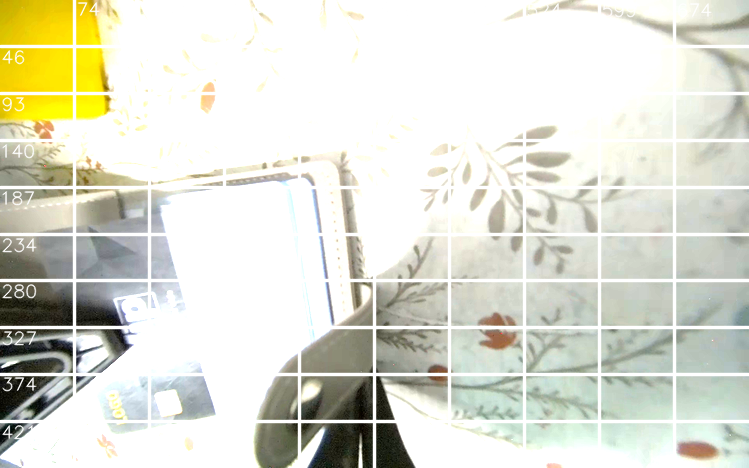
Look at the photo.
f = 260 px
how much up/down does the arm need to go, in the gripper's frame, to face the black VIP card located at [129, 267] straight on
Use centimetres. Approximately 3.1 centimeters up.
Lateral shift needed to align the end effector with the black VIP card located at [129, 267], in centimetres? About 8.6 centimeters to the left.
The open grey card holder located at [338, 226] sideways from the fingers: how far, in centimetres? It comes to 0.7 centimeters to the left.
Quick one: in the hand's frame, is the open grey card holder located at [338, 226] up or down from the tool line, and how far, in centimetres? Approximately 4.8 centimeters up.
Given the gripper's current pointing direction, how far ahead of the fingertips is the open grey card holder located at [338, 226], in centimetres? Approx. 1.9 centimeters.
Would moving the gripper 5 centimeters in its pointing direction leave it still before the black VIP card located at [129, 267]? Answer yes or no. No
